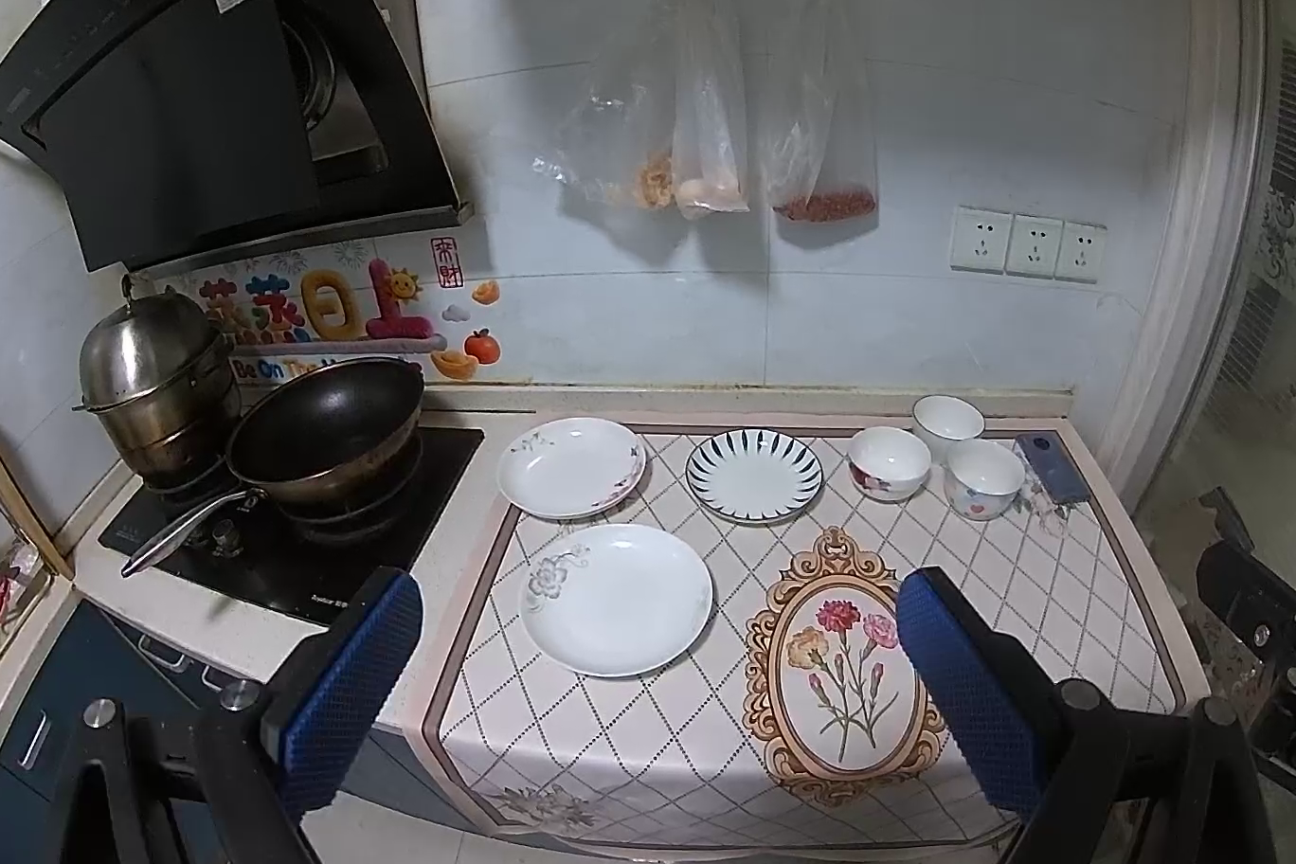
1. width of the blue-striped plate seen at (754, 474) more than 8.9 cm?
Yes
2. Looking at the frame, which way is the floral plate seen at (572, 467) from the white plate seen at (617, 599), up or down?
up
3. what move in the camera's directions, left/right, up/down and forward/back, gets the floral plate seen at (572, 467) to where the blue-striped plate seen at (754, 474) is? Answer in cm. Use signs: + is left and down and forward.
[-25.5, 0.5, -3.5]
